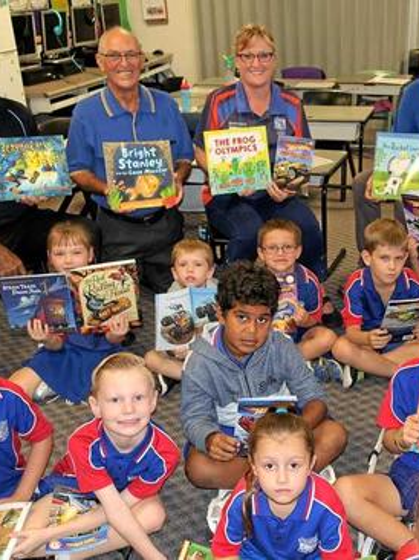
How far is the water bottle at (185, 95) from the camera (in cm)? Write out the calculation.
Edge pixels: (186, 79), (185, 113)
Real size ≈ 28.8 cm
Size in the image = √((186 - 185)² + (113 - 79)²) = 34 px
Focal length ≈ 680 px
Distance = focal length · real size / size in the image = 680 · 28.8 / 34 = 576.0 cm
